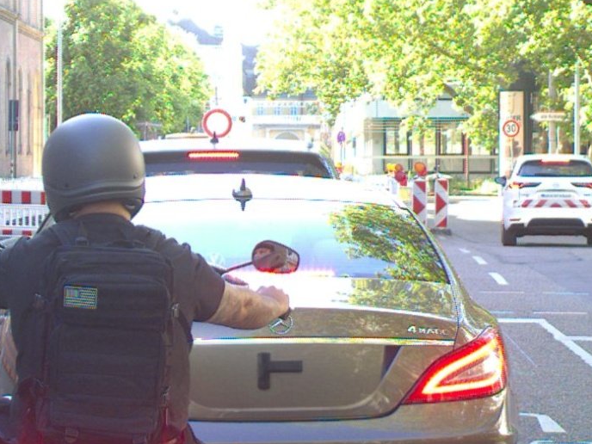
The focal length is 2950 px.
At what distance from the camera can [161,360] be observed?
7096mm

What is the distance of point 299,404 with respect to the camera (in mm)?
9711

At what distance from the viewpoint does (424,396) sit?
9.70 metres

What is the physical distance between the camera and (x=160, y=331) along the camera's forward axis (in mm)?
7018

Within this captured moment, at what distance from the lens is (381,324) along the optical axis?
9.71 meters

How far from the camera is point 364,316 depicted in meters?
9.72
